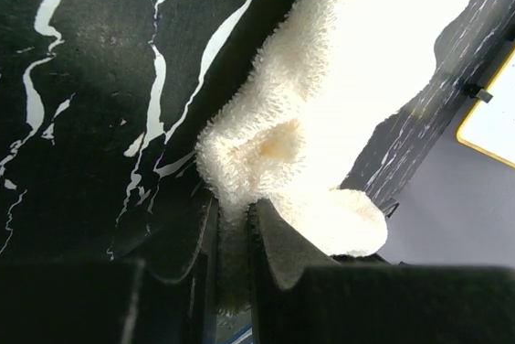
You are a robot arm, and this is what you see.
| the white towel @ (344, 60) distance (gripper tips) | 6.2 cm |
